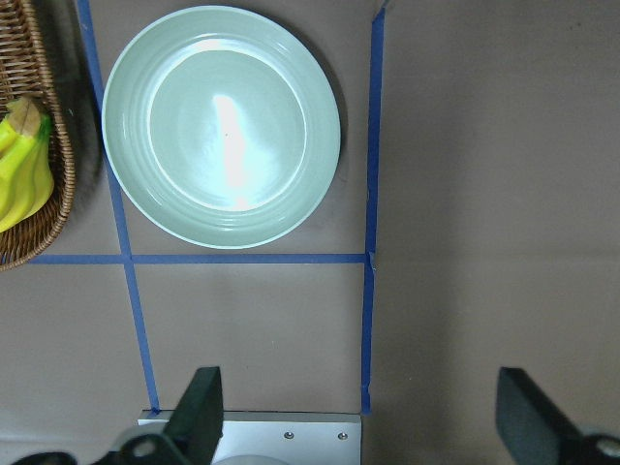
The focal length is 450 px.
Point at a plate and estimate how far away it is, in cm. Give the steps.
Position in the image: (220, 120)
Edges: (103, 127), (339, 127)
Span in pixels = 339 - 103 = 236 px
True span: about 19.4 cm
Distance = focal length * true span / span in pixels = 450 * 19.4 / 236 = 37.0 cm
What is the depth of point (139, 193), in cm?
39.4
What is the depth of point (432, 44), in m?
0.36
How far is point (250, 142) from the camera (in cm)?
39.2
